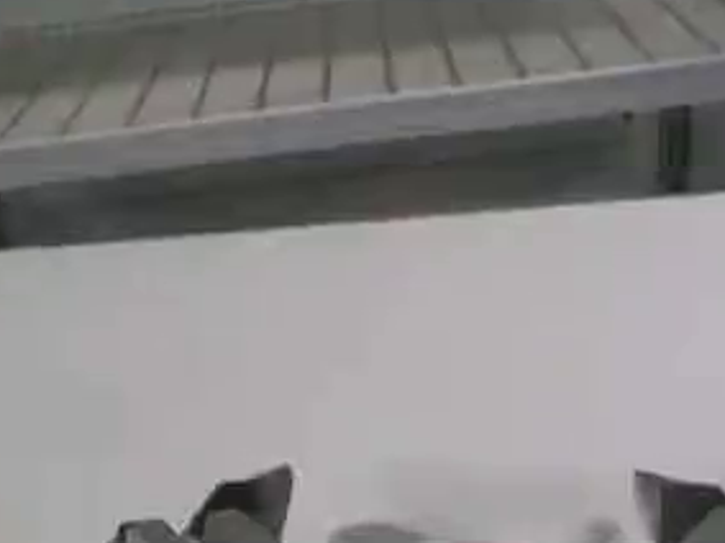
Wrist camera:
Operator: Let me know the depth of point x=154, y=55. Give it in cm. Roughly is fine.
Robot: 93 centimeters
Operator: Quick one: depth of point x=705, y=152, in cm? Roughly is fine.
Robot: 113 centimeters
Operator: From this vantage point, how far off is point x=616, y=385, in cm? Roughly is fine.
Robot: 28 centimeters
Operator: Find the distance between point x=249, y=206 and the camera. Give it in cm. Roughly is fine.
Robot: 110 centimeters
